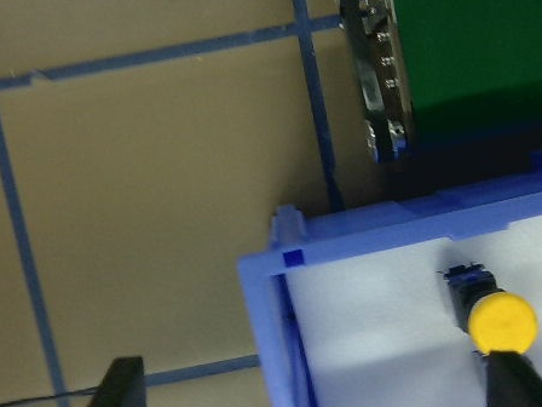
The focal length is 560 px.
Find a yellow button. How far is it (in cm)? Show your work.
Position in the image: (503, 321)
Endpoints: (468, 322), (537, 322)
Span in pixels = 537 − 468 = 69 px
Real span ≈ 4.2 cm
Distance = focal length × real span ÷ span in pixels = 560 × 4.2 ÷ 69 = 34.1 cm
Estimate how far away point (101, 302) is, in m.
0.430
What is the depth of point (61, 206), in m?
0.425
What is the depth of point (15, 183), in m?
0.423
